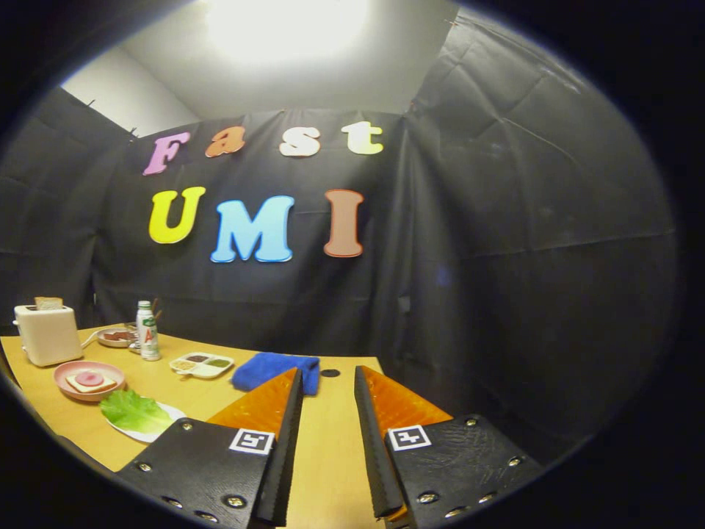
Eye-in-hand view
### Let me know the depth of the spot at pixel column 264, row 321. [inches]
26.0 in

### What depth does the camera see the spot at pixel column 356, row 186 at (inches)?
27.2 in

### What's the depth to the spot at pixel column 399, row 246 (inches)?
27.0 in

